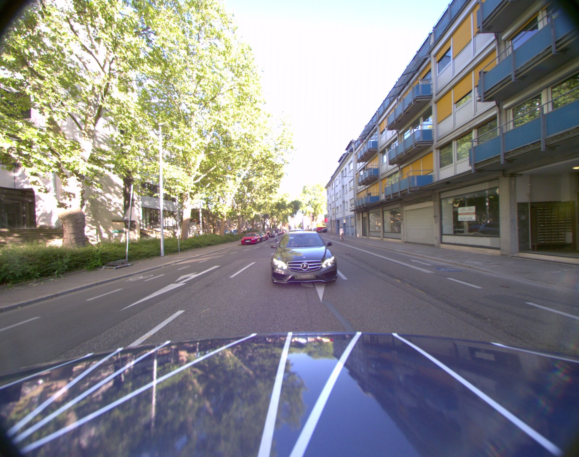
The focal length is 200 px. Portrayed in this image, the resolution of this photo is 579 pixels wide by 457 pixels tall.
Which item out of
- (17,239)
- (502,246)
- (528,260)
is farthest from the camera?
(17,239)

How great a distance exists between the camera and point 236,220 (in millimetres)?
65080

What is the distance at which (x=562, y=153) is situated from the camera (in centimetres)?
599

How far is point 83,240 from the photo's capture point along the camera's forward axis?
9.13 meters

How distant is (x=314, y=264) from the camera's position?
5.22 meters

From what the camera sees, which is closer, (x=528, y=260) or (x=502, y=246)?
(x=528, y=260)

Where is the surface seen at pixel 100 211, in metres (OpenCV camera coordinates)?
(-16.41, -1.64, 17.53)

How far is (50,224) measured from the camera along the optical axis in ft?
51.7

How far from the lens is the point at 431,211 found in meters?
13.1

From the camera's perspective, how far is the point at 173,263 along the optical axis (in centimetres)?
1150

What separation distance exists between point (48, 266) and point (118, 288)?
113 inches

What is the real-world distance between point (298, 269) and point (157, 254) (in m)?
11.8

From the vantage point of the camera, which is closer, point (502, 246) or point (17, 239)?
point (502, 246)

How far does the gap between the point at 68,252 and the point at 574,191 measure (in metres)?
20.4

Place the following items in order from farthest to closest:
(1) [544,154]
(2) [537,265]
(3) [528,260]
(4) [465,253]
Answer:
(4) [465,253] > (3) [528,260] > (2) [537,265] > (1) [544,154]

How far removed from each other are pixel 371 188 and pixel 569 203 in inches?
614

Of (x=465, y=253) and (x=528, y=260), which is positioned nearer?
(x=528, y=260)

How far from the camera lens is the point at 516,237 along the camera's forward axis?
8108 millimetres

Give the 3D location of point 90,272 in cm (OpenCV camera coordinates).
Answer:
(-849, 175, 861)

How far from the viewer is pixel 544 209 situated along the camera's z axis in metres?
8.01

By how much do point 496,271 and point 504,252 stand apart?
2446 millimetres

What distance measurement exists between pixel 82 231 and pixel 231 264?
261 inches

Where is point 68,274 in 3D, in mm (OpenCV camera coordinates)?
(-8781, 1734, 8030)
